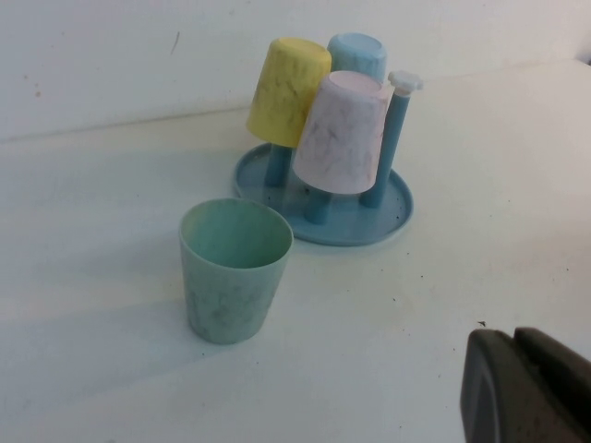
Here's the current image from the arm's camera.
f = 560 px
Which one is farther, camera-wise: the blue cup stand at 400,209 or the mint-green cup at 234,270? blue cup stand
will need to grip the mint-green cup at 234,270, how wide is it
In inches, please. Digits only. 2.5
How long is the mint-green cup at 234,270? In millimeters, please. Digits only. 102
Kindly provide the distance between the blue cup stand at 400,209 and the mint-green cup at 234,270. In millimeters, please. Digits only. 265
